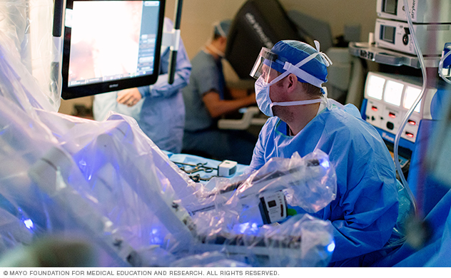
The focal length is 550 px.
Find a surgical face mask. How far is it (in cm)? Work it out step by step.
Location: (267, 100)
Endpoints: (255, 93), (322, 100)
Apparent size = √((322 − 255)² + (100 − 93)²) = 67 px
Real size ≈ 22.7 cm
Depth = focal length × real size / apparent size = 550 × 22.7 / 67 = 186.3 cm
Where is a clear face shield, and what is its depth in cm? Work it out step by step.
Location: (265, 65)
Endpoints: (262, 80), (268, 49)
Apparent size = √((268 − 262)² + (80 − 49)²) = 32 px
Real size ≈ 10.7 cm
Depth = focal length × real size / apparent size = 550 × 10.7 / 32 = 183.9 cm
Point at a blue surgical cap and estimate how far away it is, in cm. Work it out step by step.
Location: (297, 56)
Endpoints: (272, 46), (327, 71)
Apparent size = √((327 − 272)² + (71 − 46)²) = 60 px
Real size ≈ 19.4 cm
Depth = focal length × real size / apparent size = 550 × 19.4 / 60 = 177.8 cm
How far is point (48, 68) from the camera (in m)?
1.804
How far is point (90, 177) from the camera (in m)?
1.359
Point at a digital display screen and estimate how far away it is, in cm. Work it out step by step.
Location: (393, 93)
Endpoints: (393, 104), (394, 81)
Apparent size = √((394 − 393)² + (104 − 81)²) = 23 px
Real size ≈ 9.6 cm
Depth = focal length × real size / apparent size = 550 × 9.6 / 23 = 229.6 cm
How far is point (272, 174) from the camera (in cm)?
143.6
